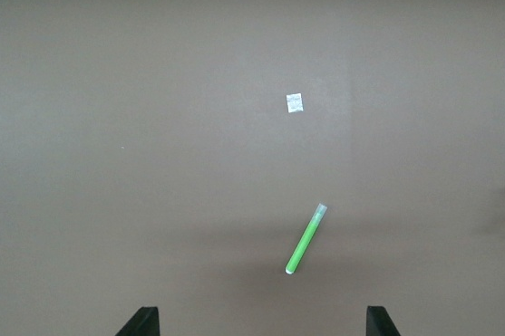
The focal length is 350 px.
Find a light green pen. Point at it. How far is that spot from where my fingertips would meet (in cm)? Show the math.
Where the fingertips would meet: at (263, 314), depth ≈ 16.4 cm
Light green pen: at (296, 258), depth ≈ 59.5 cm
Forward = object depth - fingertip depth = 59.5 - 16.4 = 43.1 cm
Right of the fingertips ≈ 2.8 cm
Down from the fingertips ≈ 6.8 cm
Straight-line distance = sqrt(forward^2 + right^2 + down^2) = sqrt(43.1^2 + 2.8^2 + 6.8^2) = 43.7 cm
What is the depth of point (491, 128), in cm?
57.4
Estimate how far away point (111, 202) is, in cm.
60.9
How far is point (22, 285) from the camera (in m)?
0.63
